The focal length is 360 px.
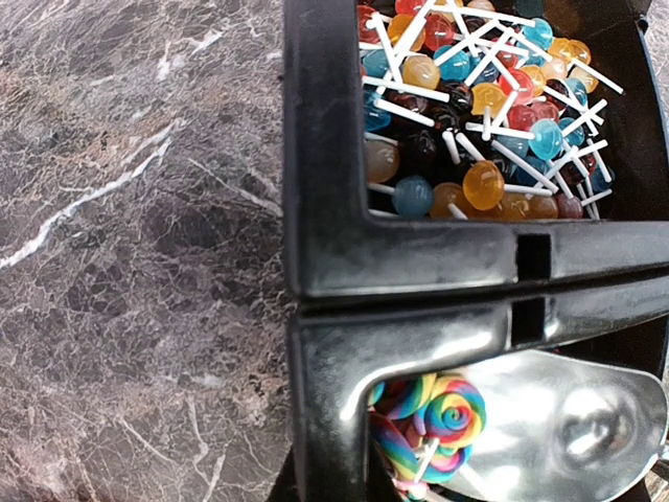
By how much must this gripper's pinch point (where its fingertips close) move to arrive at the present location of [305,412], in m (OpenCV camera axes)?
(-0.005, -0.031, -0.043)

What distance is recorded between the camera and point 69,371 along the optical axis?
0.507ft

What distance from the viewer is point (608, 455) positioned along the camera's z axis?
0.391ft

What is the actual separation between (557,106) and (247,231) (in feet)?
0.507

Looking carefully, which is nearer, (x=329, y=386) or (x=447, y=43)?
(x=329, y=386)

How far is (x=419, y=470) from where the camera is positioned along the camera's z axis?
0.098 m

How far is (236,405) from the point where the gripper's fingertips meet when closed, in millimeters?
81

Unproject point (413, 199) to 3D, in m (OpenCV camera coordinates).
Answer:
(0.029, -0.017, 0.115)

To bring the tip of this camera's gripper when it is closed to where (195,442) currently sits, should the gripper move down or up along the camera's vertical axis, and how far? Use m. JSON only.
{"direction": "down", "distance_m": 0.042}

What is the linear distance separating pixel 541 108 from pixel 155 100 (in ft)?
0.619

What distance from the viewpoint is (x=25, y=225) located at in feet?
0.522

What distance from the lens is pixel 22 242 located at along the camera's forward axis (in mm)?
158

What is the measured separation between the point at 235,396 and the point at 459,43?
0.183 m

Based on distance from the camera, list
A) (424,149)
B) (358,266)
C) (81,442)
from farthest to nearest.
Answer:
1. (81,442)
2. (424,149)
3. (358,266)

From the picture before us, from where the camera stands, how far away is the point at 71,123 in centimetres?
16.5

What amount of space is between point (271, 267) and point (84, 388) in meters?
0.125

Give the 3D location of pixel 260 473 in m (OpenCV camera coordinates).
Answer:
(-0.032, 0.111, 0.155)

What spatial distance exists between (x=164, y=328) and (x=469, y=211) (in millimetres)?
143

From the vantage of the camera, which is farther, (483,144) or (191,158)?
(191,158)

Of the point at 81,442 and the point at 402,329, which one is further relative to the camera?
the point at 81,442

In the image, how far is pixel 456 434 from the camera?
103mm

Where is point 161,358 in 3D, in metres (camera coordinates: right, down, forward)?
(-0.080, 0.052, 0.158)

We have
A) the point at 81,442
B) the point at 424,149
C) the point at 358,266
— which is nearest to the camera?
the point at 358,266

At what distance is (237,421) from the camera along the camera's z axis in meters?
0.157

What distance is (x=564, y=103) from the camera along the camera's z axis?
0.127m

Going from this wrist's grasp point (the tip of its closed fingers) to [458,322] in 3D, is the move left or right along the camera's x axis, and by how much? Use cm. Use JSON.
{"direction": "right", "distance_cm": 1.8}

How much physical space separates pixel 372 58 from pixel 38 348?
224 mm
